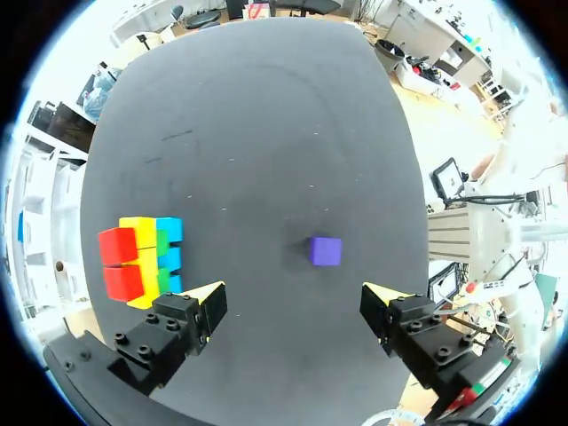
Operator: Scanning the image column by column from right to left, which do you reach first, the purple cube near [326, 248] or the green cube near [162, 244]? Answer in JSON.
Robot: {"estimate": "the purple cube"}
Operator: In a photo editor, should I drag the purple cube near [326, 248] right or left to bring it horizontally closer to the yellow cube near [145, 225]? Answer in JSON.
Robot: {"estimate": "left"}
